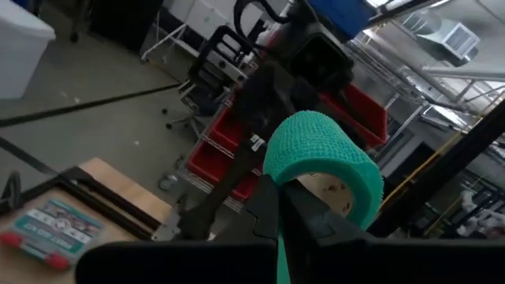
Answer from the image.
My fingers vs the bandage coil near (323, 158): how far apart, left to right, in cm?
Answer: Roughly 1.7 cm right.
